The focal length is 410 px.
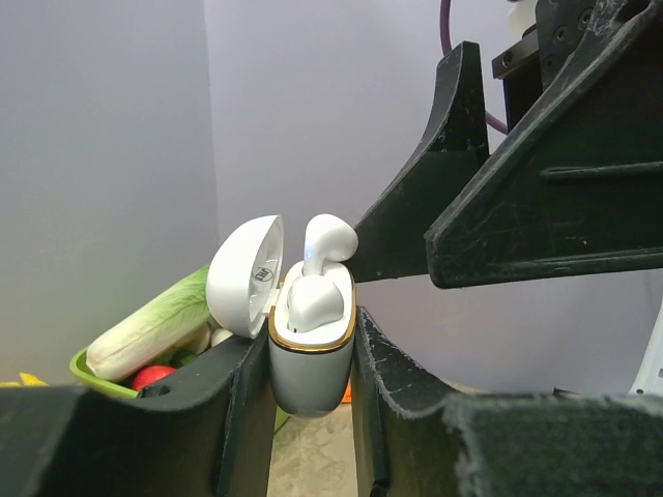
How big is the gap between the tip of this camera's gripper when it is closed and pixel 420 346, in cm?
67.3

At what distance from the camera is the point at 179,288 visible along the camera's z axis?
656 millimetres

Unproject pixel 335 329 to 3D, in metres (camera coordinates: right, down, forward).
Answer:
(-0.001, 0.020, 0.103)

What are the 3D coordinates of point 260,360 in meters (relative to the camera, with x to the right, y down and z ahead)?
(-0.019, 0.026, 0.097)

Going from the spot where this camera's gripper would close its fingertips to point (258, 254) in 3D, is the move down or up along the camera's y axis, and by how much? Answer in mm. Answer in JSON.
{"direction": "up", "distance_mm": 24}

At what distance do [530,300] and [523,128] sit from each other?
0.649 m

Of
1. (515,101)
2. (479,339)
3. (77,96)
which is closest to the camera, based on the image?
(515,101)

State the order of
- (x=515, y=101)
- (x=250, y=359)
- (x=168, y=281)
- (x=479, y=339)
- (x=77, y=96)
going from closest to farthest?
(x=250, y=359) < (x=515, y=101) < (x=77, y=96) < (x=479, y=339) < (x=168, y=281)

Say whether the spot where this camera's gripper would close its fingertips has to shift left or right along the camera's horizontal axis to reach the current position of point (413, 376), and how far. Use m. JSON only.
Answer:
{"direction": "right", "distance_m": 0.024}

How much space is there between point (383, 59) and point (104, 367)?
2.117 ft

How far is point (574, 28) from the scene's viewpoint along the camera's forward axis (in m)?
0.138

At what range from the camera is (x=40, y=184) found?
59.3 centimetres

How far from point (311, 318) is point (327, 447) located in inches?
20.66

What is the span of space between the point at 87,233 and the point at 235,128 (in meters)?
0.359

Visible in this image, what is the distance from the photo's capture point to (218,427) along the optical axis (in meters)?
0.061

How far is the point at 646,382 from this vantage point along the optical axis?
1.245 feet

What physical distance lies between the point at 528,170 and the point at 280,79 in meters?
0.770

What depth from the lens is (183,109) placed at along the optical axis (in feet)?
2.651

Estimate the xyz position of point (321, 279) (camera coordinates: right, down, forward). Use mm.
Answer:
(-4, 7, 111)

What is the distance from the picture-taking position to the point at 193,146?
0.842m

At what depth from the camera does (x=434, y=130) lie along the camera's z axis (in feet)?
0.553

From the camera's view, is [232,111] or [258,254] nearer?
[258,254]

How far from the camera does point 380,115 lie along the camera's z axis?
0.709 m

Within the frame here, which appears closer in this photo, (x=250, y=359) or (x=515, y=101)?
(x=250, y=359)

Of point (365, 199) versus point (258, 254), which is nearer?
point (258, 254)

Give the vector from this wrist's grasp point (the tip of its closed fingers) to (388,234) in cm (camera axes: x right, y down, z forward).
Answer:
(2.8, -3.1, 0.6)

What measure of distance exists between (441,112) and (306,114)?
64.3 cm
